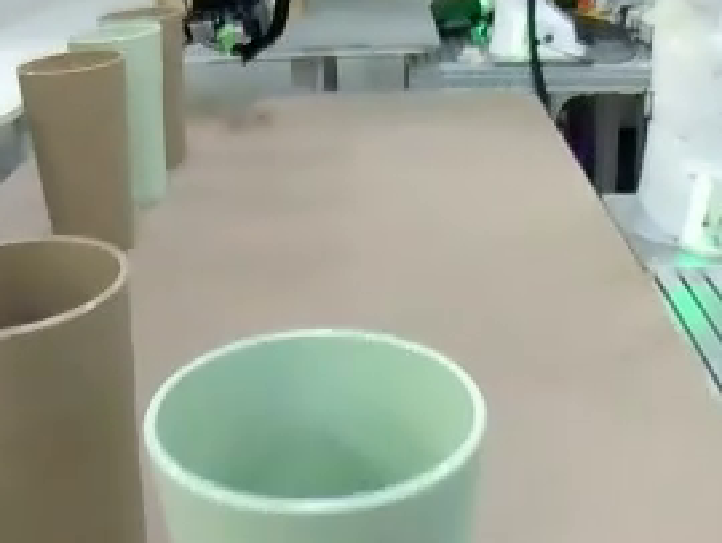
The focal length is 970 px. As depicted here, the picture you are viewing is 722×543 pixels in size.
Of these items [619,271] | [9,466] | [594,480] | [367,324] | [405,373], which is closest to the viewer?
[405,373]

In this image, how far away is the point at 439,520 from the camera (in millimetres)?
225

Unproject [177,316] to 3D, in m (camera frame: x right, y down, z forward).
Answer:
(-0.127, 0.031, 0.665)

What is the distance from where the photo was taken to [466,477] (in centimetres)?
22.8

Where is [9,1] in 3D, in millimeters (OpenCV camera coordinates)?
(-1236, -989, 3227)

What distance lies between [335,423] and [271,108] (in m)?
0.941

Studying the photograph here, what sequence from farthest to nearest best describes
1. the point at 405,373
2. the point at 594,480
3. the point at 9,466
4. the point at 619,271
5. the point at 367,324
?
1. the point at 619,271
2. the point at 367,324
3. the point at 594,480
4. the point at 9,466
5. the point at 405,373

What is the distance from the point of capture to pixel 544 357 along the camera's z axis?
0.605m

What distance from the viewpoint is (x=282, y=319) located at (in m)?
0.660

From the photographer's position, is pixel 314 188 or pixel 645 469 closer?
pixel 645 469

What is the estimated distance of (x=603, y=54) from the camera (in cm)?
228.7

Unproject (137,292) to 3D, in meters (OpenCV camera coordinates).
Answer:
(-0.165, 0.015, 0.706)

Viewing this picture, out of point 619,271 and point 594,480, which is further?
point 619,271

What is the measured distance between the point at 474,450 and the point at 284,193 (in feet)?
2.236

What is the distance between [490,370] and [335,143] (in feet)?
1.666

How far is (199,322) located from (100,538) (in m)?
0.321

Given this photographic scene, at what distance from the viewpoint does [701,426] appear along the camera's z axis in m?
0.523

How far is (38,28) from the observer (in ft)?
8.658

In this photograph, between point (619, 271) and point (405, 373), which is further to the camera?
point (619, 271)

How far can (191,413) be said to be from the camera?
10.41 inches

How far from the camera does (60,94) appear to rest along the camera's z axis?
70.5 cm

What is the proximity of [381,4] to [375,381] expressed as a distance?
2.598m

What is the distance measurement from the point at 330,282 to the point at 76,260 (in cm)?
36.0
